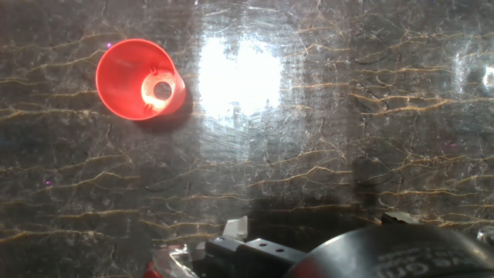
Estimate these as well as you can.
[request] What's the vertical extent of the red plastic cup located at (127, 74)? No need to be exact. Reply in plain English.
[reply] It's 4 inches tall.
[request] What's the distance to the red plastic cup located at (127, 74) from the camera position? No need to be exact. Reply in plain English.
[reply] 15 inches or so.
